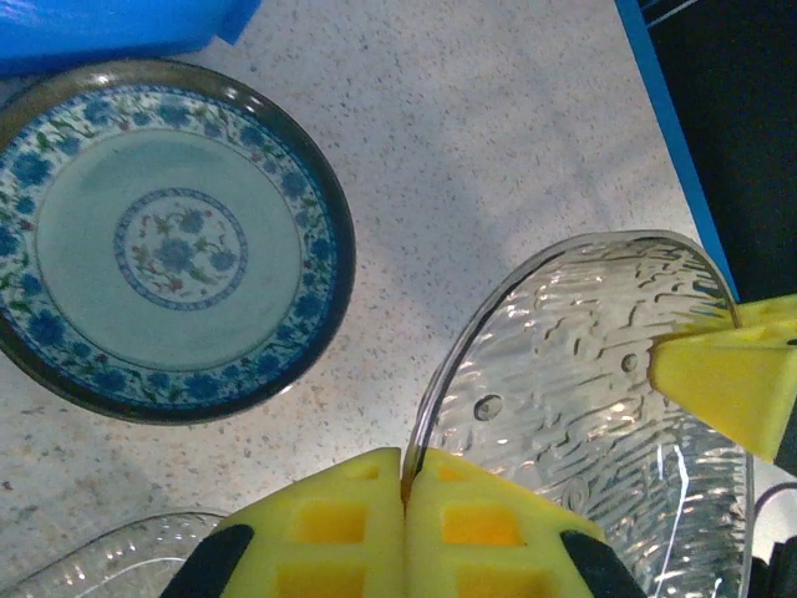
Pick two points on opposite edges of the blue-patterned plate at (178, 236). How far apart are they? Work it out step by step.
True size ≈ 14.9 cm
Opposite edges: (177, 64), (177, 421)
Size in the image = 421 - 64 = 357 px
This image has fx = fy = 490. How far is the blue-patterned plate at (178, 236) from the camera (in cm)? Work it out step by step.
Depth = focal length * true size / size in the image = 490 * 14.9 / 357 = 20.5 cm
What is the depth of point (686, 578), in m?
0.168
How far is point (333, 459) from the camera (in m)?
0.242
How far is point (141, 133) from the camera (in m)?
0.204
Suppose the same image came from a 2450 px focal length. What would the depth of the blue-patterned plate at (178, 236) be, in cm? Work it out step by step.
Depth = focal length * true size / size in the image = 2450 * 14.9 / 357 = 102.3 cm
